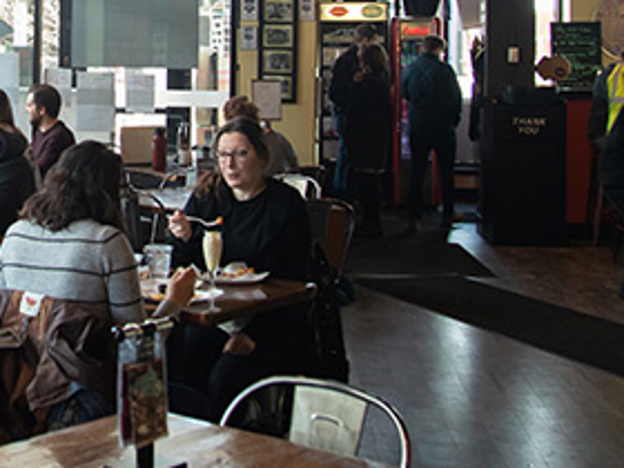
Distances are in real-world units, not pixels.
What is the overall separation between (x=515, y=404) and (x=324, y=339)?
152 centimetres

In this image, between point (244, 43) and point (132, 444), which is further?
point (244, 43)

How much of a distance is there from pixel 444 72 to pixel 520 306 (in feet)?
13.4

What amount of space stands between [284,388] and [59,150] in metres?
2.97

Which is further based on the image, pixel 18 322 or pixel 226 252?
pixel 226 252

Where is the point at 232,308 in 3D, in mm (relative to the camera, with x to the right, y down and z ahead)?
(-246, 231, 3778)

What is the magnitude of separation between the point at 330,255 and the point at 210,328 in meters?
1.60

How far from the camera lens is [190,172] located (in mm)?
8160

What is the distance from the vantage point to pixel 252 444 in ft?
8.12

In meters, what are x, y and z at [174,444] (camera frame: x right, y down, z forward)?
(-0.28, 0.42, 2.45)

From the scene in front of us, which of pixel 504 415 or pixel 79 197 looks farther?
pixel 504 415

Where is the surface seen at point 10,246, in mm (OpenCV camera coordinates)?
(-868, 40, 3427)

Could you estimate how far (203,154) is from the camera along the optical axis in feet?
26.8

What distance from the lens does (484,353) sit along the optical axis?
6773mm

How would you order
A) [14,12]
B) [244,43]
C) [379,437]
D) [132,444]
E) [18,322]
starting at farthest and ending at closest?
[244,43], [14,12], [379,437], [18,322], [132,444]

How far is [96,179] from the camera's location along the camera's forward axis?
11.3ft

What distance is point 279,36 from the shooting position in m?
12.9

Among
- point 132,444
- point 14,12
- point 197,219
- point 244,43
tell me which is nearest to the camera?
point 132,444

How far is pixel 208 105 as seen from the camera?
984cm

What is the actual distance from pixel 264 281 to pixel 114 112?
19.1 ft

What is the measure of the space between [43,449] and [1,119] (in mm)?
4786

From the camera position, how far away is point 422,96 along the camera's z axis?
11724 mm

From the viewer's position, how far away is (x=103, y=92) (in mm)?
9773
